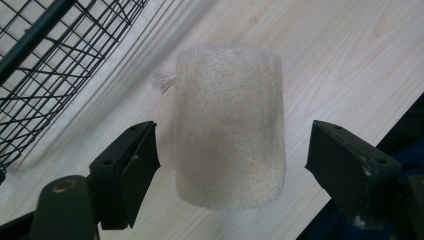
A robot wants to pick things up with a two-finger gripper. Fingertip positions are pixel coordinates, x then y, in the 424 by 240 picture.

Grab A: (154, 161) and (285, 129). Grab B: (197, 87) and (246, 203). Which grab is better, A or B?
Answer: A

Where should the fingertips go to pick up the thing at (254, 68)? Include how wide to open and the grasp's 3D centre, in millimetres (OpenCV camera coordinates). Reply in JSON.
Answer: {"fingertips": [[153, 123], [287, 119]], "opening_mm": 78, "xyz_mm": [7, 1, 123]}

